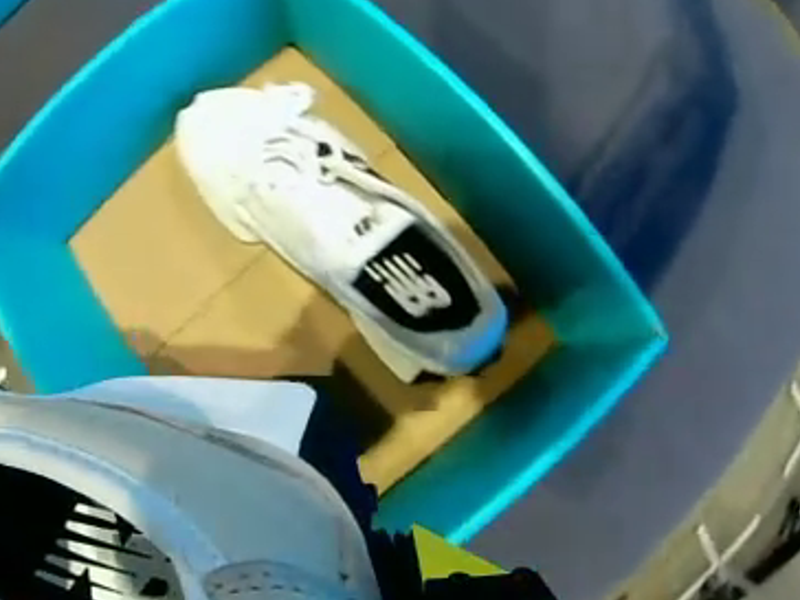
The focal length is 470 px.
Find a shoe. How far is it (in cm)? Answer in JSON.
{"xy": [278, 174], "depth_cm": 27.1}
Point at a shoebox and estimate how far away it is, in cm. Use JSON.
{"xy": [106, 269], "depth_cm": 35.5}
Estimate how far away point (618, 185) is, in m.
0.36
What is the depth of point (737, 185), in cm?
36.6
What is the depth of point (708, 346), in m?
0.37
